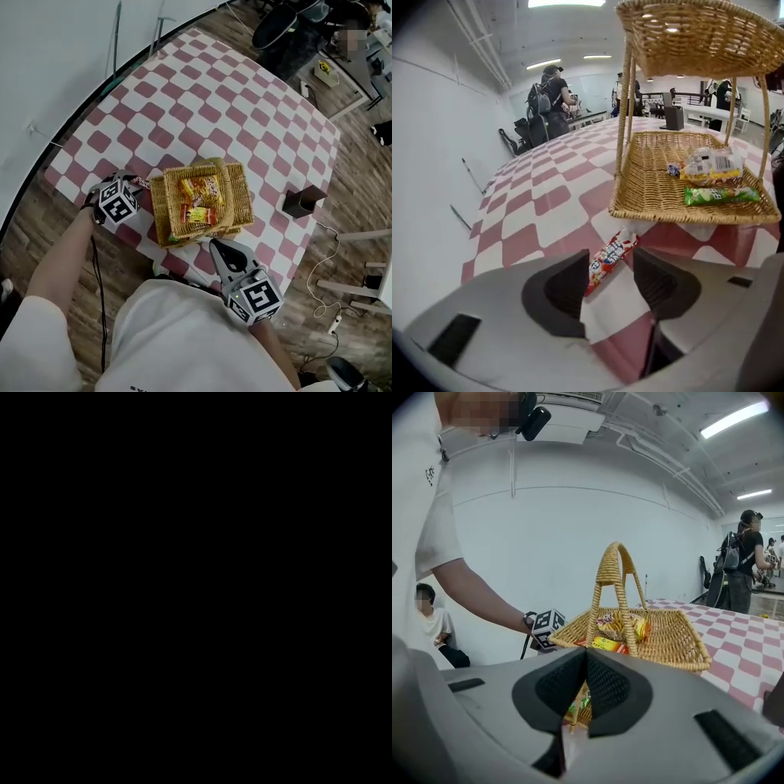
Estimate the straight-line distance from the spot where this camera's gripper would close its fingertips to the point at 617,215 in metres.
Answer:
0.031

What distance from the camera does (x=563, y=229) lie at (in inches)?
7.28

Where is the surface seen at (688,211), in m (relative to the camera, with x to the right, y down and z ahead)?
(0.119, 0.020, 0.107)

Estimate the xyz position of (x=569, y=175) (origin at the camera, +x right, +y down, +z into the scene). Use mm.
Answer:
(-50, -53, 303)

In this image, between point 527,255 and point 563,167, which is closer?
point 527,255

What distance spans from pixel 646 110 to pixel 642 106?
249 mm

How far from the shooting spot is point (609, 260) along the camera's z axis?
0.386 ft

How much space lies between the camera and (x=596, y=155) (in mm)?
353

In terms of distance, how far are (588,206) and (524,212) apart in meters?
0.151

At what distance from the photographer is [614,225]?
0.527 ft

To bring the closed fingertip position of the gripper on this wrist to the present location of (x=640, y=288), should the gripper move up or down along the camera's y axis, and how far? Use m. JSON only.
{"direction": "down", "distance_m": 0.027}

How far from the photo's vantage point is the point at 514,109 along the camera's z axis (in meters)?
3.186

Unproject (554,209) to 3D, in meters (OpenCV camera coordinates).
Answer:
(-0.065, 0.028, 0.224)

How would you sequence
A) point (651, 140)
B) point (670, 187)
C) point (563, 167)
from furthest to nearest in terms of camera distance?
point (563, 167) > point (651, 140) > point (670, 187)

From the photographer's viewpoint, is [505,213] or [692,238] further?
[505,213]

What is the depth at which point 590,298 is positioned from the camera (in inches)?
4.12

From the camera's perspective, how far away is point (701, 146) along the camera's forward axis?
0.595 feet

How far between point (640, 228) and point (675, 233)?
0.048 meters

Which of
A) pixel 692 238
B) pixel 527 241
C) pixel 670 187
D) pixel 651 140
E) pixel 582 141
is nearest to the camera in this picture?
pixel 692 238

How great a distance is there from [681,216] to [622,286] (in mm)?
96

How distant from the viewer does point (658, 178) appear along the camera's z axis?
6.64 inches

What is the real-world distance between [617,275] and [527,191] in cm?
29.7

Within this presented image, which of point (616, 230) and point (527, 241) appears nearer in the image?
point (616, 230)

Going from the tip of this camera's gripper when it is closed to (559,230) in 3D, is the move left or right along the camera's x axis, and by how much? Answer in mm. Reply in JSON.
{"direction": "left", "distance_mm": 74}

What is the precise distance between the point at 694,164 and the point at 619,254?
154mm

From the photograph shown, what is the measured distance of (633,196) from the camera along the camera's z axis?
0.147 metres

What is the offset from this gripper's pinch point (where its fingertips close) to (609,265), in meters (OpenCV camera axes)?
(-0.005, 0.028, 0.006)
